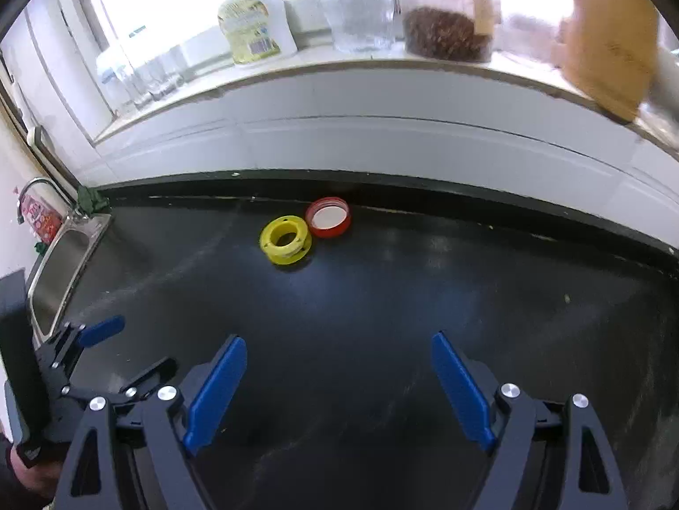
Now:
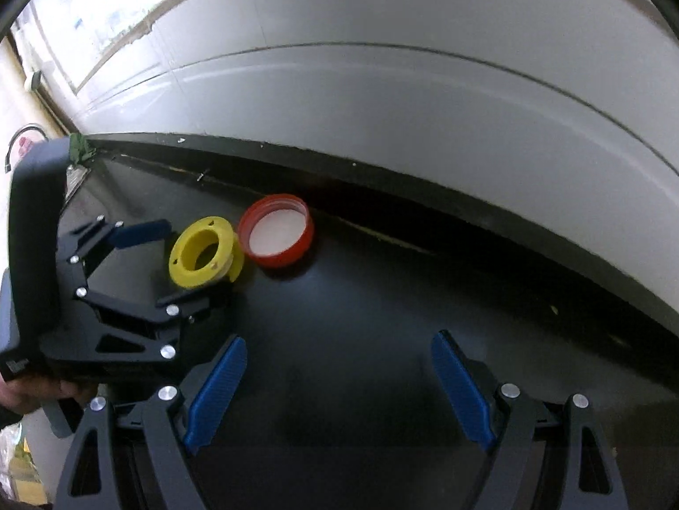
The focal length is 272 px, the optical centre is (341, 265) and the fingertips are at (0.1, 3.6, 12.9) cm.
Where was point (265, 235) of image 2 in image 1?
[323, 221]
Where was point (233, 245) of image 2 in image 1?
[307, 227]
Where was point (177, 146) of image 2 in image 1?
[231, 178]
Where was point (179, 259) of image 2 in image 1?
[268, 243]
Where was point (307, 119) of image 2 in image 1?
[340, 153]
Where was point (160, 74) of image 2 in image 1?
[221, 127]
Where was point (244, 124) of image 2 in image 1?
[294, 159]
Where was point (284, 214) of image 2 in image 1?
[330, 209]
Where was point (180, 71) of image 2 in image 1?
[245, 126]
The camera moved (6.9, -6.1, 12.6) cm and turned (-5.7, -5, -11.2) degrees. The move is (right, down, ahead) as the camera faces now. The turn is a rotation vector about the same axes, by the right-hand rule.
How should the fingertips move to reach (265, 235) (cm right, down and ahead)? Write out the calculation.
Same point in image 1: (323, 221)
Lens distortion: small
Without the rotation = (323, 221) rotated by (5.7, 5, 11.2) degrees = (358, 192)
Parallax in x = 358 - 265 = 93 px
Pixels from centre = 358 - 341 = 17 px
Depth = (focal length · move right - pixels from centre · move ahead) / parallax = (272 · 6.9 - 17 · 12.6) / 93 = (1876.8 - 214.2) / 93 = 1662.6 / 93 = 17.9 cm
Right of the camera ≈ -5.2 cm
Down from the camera ≈ -2.0 cm
From the fingertips = (right, down, depth) - fingertips = (-5.2, -2.0, 17.9) - (0.1, 3.6, 12.9) = (-5.3, -5.6, 5.0) cm
Would closing now pinch that exact spot? no
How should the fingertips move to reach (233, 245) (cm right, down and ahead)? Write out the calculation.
Same point in image 1: (307, 227)
Lens distortion: small
Without the rotation = (307, 227) rotated by (5.7, 5, 11.2) degrees = (341, 196)
Parallax in x = 341 - 233 = 108 px
Pixels from centre = 341 - 341 = 0 px
Depth = (focal length · move right - pixels from centre · move ahead) / parallax = (272 · 6.9 - 0 · 12.6) / 108 = (1876.8 - 0) / 108 = 1876.8 / 108 = 17.4 cm
Right of the camera ≈ -7.3 cm
Down from the camera ≈ -1.4 cm
From the fingertips = (right, down, depth) - fingertips = (-7.3, -1.4, 17.4) - (0.1, 3.6, 12.9) = (-7.4, -5.0, 4.5) cm
Would closing now pinch that exact spot? no
